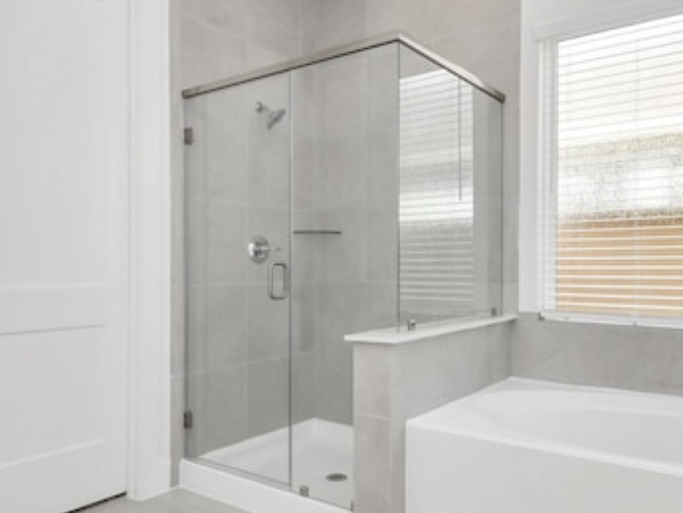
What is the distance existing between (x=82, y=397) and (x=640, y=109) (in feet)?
8.75

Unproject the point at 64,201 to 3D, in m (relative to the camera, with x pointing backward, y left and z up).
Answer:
(-2.49, 1.12, 0.22)

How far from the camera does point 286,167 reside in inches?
107

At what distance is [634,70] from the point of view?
258cm

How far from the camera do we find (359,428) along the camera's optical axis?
2.11 meters

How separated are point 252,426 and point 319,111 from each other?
1.48 metres

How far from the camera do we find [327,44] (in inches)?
142

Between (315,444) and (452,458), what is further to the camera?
(315,444)

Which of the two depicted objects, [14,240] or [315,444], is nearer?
[14,240]

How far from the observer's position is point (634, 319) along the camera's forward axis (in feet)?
8.42

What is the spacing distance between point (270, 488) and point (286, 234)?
3.56 feet

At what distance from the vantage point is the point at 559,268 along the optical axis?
109 inches

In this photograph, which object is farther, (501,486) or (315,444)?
(315,444)

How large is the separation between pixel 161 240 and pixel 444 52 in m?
1.71

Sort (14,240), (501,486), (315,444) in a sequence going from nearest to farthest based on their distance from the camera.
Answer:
(501,486) → (14,240) → (315,444)

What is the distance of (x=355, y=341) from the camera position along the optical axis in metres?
2.12

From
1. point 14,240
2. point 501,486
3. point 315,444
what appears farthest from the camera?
point 315,444

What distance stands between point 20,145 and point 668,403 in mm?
2750

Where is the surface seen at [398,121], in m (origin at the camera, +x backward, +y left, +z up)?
(-2.49, -0.24, 0.55)

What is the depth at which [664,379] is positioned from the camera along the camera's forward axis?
248 cm

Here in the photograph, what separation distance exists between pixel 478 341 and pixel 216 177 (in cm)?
141

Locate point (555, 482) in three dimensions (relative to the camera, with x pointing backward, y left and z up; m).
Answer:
(-1.73, -0.63, -0.66)

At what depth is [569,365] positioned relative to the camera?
271cm
